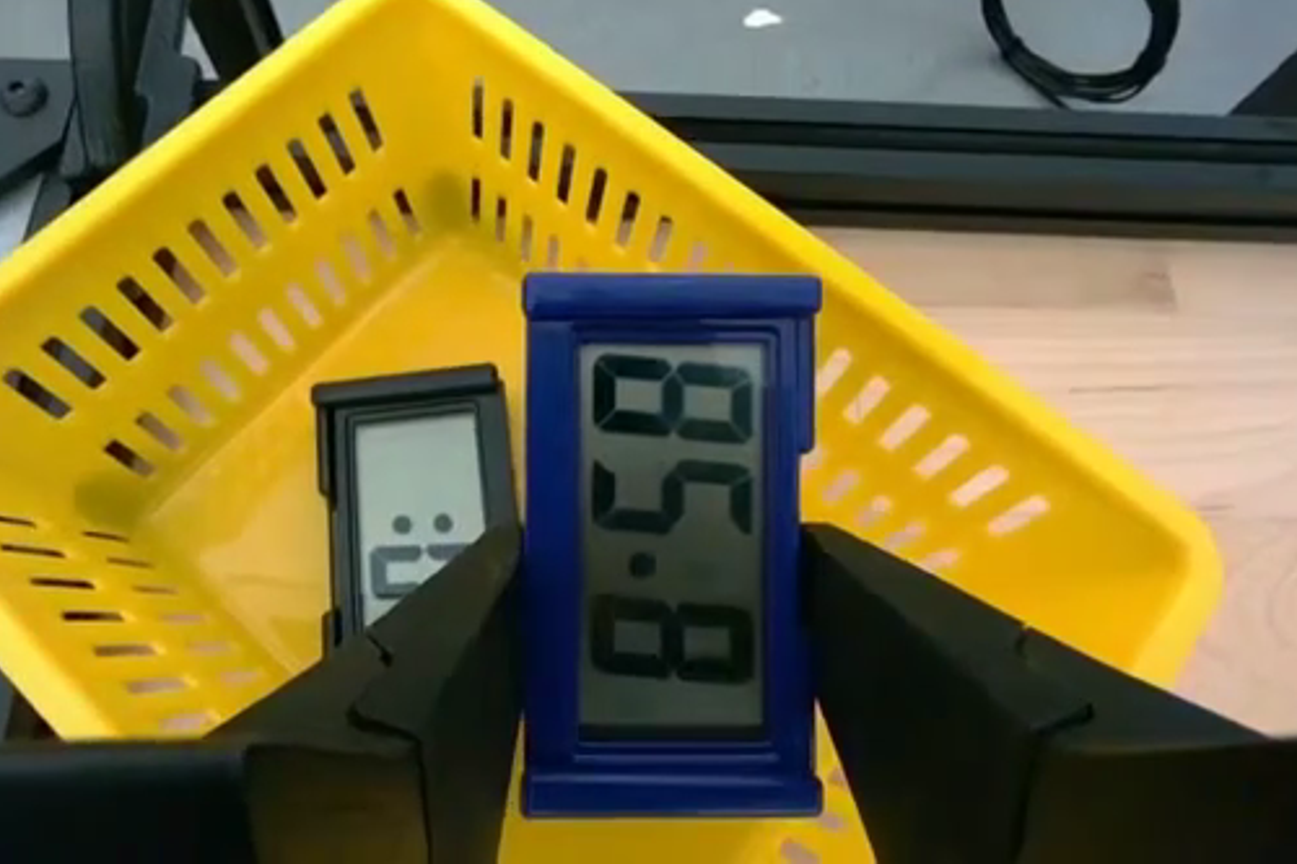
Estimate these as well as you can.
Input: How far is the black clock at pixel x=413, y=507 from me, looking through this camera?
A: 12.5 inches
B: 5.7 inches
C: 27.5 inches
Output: B
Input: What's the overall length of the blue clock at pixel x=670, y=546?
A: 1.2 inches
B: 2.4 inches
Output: B
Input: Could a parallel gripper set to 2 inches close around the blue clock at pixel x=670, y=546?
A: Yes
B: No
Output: A
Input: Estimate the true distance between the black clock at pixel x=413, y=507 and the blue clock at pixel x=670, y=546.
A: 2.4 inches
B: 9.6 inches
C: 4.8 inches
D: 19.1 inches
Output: A
